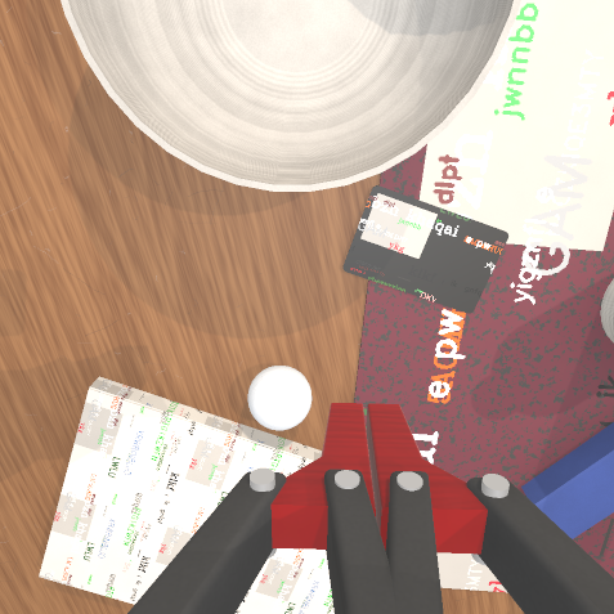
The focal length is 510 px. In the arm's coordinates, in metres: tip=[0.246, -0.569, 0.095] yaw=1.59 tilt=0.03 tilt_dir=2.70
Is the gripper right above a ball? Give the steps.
Ball: pixel (279, 398)
Going straight down, the gripper lands at: (337, 249)
Offset right in the image ≈ -0.034 m
Offset up in the image ≈ -0.080 m
Image right, in the arm's axes = (cos(yaw), sin(yaw)) = (cos(1.59), sin(1.59)) = (-0.019, 1.000)
Image up, in the arm's axes = (-sin(yaw), cos(yaw)) = (-1.000, -0.019)
Move = offset right * image right + offset up * image up = -0.034 * (-0.019, 1.000) + (-0.080) * (-1.000, -0.019) = (0.081, -0.032) m
New position = tip + move = (0.246, -0.569) + (0.081, -0.032) = (0.327, -0.601) m
Distance to move = sqrt(0.081^2 + (-0.032)^2) = 0.087 m
Lined up (within 0.02 m)? 0.087 >= 0.02, so no
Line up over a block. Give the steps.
Block: pixel (610, 470)
Going straight down, the gripper lands at: (337, 249)
Offset right in the image ≈ 0.177 m
Offset up in the image ≈ -0.135 m
Image right, in the arm's axes = (cos(yaw), sin(yaw)) = (cos(1.59), sin(1.59)) = (-0.019, 1.000)
Image up, in the arm's axes = (-sin(yaw), cos(yaw)) = (-1.000, -0.019)
Move = offset right * image right + offset up * image up = 0.177 * (-0.019, 1.000) + (-0.135) * (-1.000, -0.019) = (0.132, 0.180) m
New position = tip + move = (0.246, -0.569) + (0.132, 0.180) = (0.378, -0.389) m
Distance to move = sqrt(0.132^2 + 0.180^2) = 0.223 m
Lined up before moving (within 0.02 m)? 0.223 >= 0.02, so no
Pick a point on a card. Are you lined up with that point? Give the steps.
Card: pixel (424, 250)
Going straight down, the gripper lands at: (337, 249)
Offset right in the image ≈ 0.051 m
Offset up in the image ≈ 0.001 m
Image right, in the arm's axes = (cos(yaw), sin(yaw)) = (cos(1.59), sin(1.59)) = (-0.019, 1.000)
Image up, in the arm's axes = (-sin(yaw), cos(yaw)) = (-1.000, -0.019)
Move = offset right * image right + offset up * image up = 0.051 * (-0.019, 1.000) + 0.001 * (-1.000, -0.019) = (-0.002, 0.051) m
New position = tip + move = (0.246, -0.569) + (-0.002, 0.051) = (0.244, -0.518) m
Distance to move = sqrt((-0.002)^2 + 0.051^2) = 0.051 m
Lined up (within 0.02 m)? 0.051 >= 0.02, so no
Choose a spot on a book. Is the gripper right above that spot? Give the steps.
Book: pixel (164, 496)
Going straight down, the gripper lands at: (337, 249)
Offset right in the image ≈ -0.114 m
Offset up in the image ≈ -0.167 m
Image right, in the arm's axes = (cos(yaw), sin(yaw)) = (cos(1.59), sin(1.59)) = (-0.019, 1.000)
Image up, in the arm's axes = (-sin(yaw), cos(yaw)) = (-1.000, -0.019)
Move = offset right * image right + offset up * image up = -0.114 * (-0.019, 1.000) + (-0.167) * (-1.000, -0.019) = (0.169, -0.111) m
New position = tip + move = (0.246, -0.569) + (0.169, -0.111) = (0.415, -0.680) m
Distance to move = sqrt(0.169^2 + (-0.111)^2) = 0.202 m
Lined up (within 0.02 m)? 0.202 >= 0.02, so no
